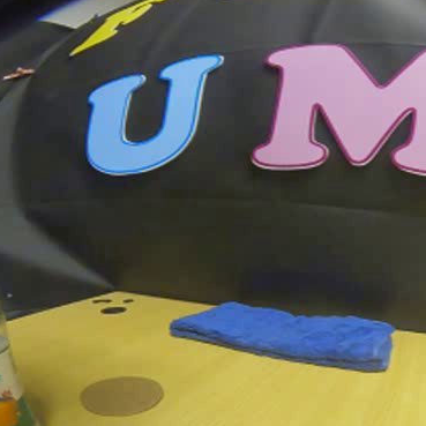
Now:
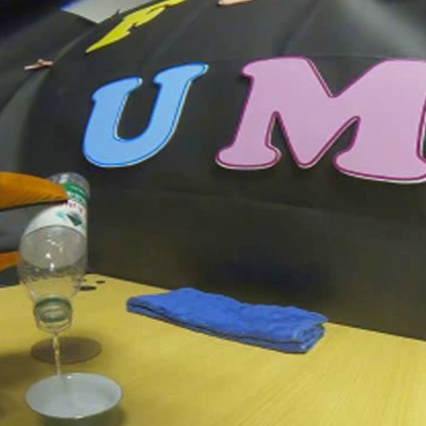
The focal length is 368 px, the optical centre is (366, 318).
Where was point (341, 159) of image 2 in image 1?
[399, 156]
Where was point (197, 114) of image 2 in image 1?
[221, 110]
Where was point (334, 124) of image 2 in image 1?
[386, 116]
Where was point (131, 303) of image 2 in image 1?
[175, 326]
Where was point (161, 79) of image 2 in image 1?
[168, 74]
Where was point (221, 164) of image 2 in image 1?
[258, 164]
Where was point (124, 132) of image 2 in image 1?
[133, 134]
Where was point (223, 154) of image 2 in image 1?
[259, 152]
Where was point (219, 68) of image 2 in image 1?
[238, 59]
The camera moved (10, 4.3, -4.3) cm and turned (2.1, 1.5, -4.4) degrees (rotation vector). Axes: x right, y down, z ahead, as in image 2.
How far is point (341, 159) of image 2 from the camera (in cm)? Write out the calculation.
In image 1: (399, 156)
Lens distortion: too large to triangulate
Depth by eye ≈ 57.5 cm
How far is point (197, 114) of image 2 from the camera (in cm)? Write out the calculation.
In image 1: (221, 110)
Lens distortion: too large to triangulate
Depth by eye ≈ 58.6 cm
